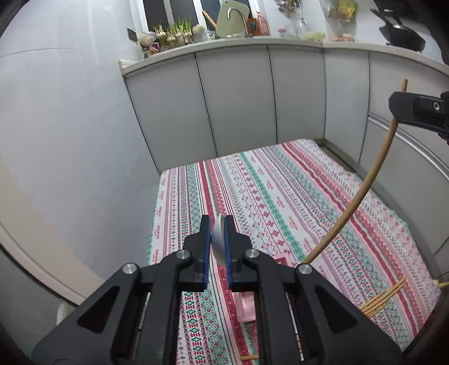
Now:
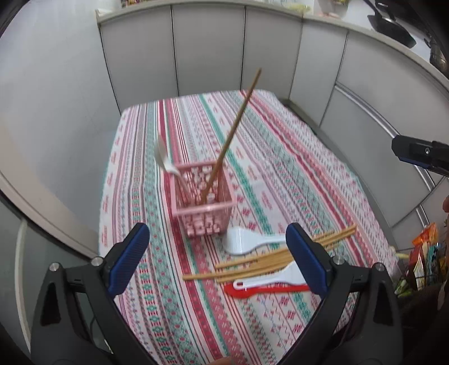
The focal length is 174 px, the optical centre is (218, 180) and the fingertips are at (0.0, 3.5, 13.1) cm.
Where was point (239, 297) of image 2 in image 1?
out of view
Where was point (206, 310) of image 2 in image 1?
out of view
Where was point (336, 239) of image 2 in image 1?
[388, 297]
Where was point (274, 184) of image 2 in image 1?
[330, 255]
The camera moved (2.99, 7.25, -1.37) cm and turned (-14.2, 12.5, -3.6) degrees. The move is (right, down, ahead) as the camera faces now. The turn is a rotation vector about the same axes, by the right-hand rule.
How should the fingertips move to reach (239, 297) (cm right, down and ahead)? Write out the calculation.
Match in image 1: out of view, so can't triangulate
Depth by eye ≈ 20.5 cm
Right of the camera ≈ 3.1 cm
Down from the camera ≈ 16.7 cm
Offset = (right, down, depth) - fingertips = (3.1, 16.7, 20.5) - (0.0, 3.5, 13.1) = (3.1, 13.2, 7.4) cm
Between the fingers? no
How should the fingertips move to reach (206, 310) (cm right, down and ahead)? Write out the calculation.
Match in image 1: out of view, so can't triangulate
Depth by eye ≈ 19.1 cm
Right of the camera ≈ -1.7 cm
Down from the camera ≈ 18.2 cm
Offset = (right, down, depth) - fingertips = (-1.7, 18.2, 19.1) - (0.0, 3.5, 13.1) = (-1.7, 14.7, 6.0) cm
Between the fingers? no
